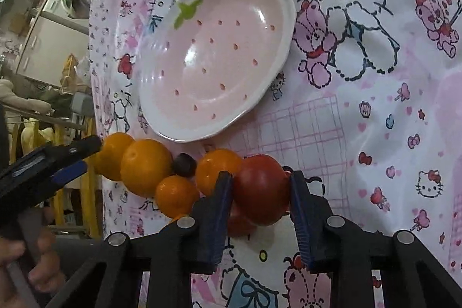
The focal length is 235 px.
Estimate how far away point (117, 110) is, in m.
0.30
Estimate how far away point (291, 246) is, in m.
0.15
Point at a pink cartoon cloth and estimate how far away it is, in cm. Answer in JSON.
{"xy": [422, 94], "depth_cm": 12.9}
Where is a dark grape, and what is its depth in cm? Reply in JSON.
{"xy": [184, 164], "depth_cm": 21.6}
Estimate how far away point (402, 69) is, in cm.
13.3
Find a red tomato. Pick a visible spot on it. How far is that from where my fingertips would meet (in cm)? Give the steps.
Where the fingertips would meet: pixel (262, 183), depth ≈ 12.9 cm
Red tomato: pixel (262, 189), depth ≈ 10.8 cm
Forward = object depth - fingertip depth = 10.8 - 12.9 = -2.1 cm
Right of the fingertips ≈ 0.0 cm
Down from the fingertips ≈ -0.3 cm
Distance = √(forward² + right² + down²) = √((-2.1)² + 0.0² + (-0.3)²) = 2.1 cm
